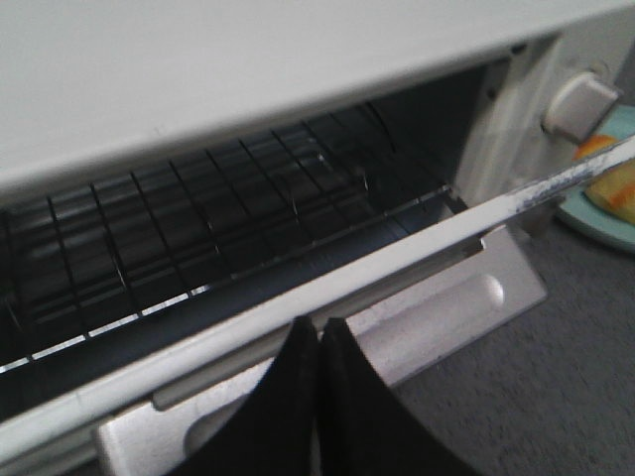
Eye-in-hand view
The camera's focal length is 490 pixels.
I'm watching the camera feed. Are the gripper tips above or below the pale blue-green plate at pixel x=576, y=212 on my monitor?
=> The gripper tips appear below the pale blue-green plate at pixel x=576, y=212 in the picture.
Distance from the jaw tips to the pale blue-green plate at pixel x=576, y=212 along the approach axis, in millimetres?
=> 253 mm or so.
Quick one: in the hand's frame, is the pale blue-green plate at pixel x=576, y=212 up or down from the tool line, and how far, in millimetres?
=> It's 56 mm down.
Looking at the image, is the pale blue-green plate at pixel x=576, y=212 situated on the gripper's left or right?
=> The pale blue-green plate at pixel x=576, y=212? right.
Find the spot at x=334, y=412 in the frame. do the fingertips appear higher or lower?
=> The fingertips are higher in the frame.
